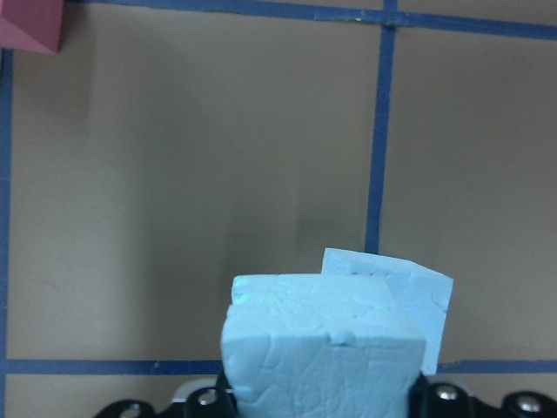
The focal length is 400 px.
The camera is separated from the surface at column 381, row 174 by 276 mm.
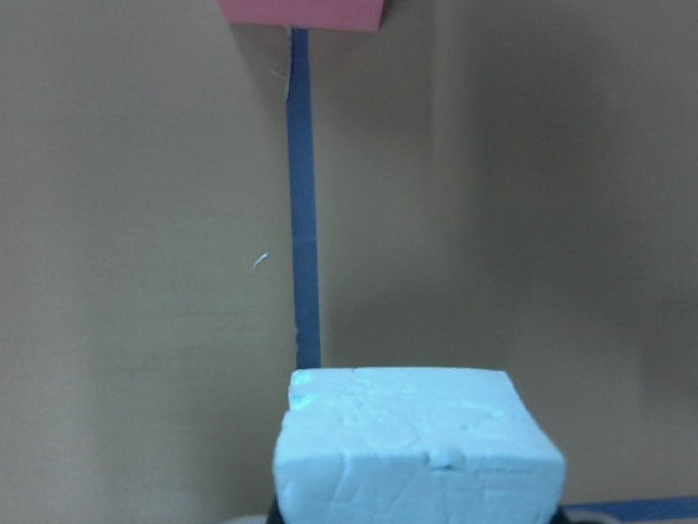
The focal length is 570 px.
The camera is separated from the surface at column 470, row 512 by 114 mm.
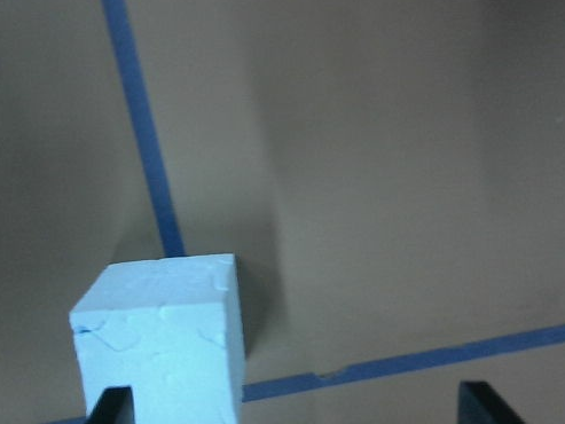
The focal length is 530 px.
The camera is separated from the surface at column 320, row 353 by 270 mm.
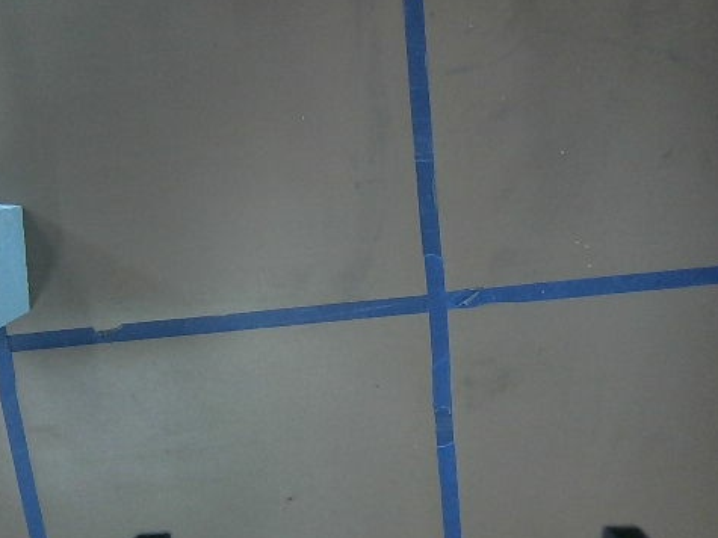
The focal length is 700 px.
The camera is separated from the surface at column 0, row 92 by 363 mm.
